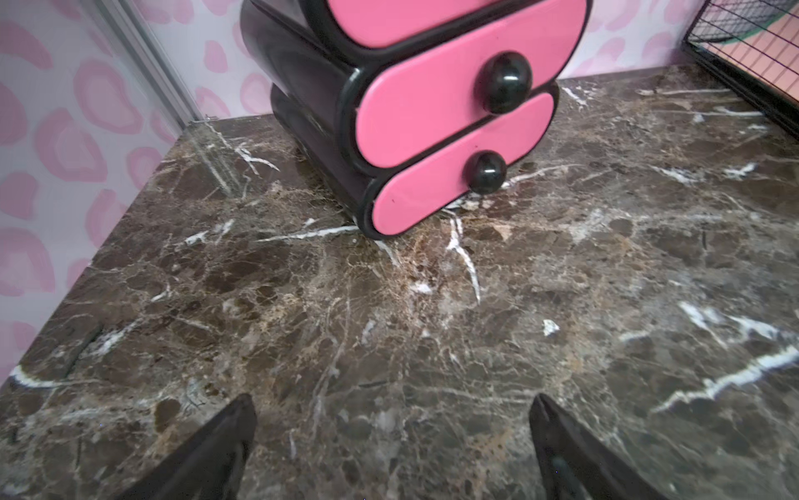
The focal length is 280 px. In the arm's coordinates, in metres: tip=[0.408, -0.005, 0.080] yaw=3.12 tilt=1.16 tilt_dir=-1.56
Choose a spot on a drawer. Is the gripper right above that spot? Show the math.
Drawer: pixel (431, 183)
Spot straight below the gripper: (399, 440)
Gap right in the picture ~ 0.027 m
Gap up in the picture ~ 0.140 m
Picture right, in the arm's axes = (cos(yaw), sin(yaw)) = (cos(3.12), sin(3.12)) = (-1.000, 0.022)
Picture up, in the arm's axes = (-sin(yaw), cos(yaw)) = (-0.022, -1.000)
Move = gap right * picture right + gap up * picture up = 0.027 * (-1.000, 0.022) + 0.140 * (-0.022, -1.000) = (-0.030, -0.139) m
Goal = tip + move = (0.408, -0.005) + (-0.030, -0.139) = (0.378, -0.144) m
Length of the move = sqrt((-0.030)**2 + (-0.139)**2) = 0.142 m
Lined up (within 0.02 m)? 0.142 >= 0.02, so no
